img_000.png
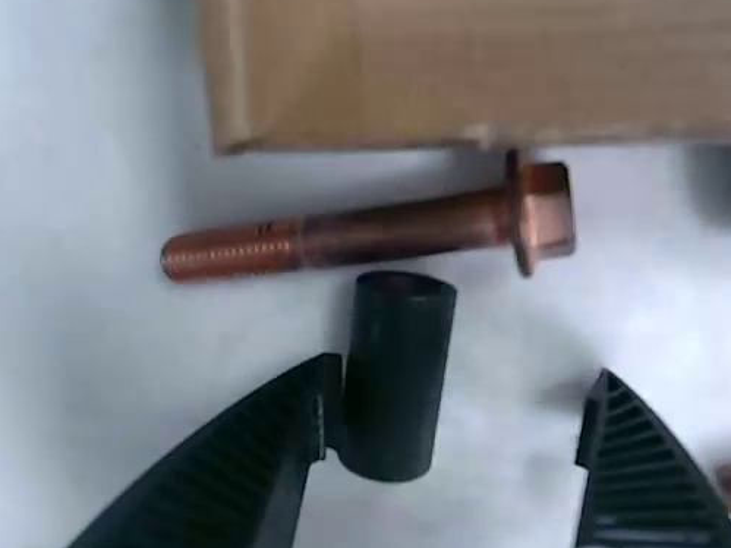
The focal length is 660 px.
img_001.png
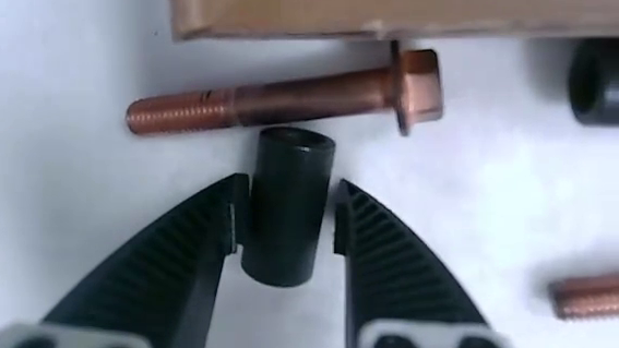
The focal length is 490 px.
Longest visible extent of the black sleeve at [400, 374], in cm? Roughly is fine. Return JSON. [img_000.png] {"result_cm": 4}
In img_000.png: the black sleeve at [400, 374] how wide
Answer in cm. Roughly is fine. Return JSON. {"result_cm": 2}
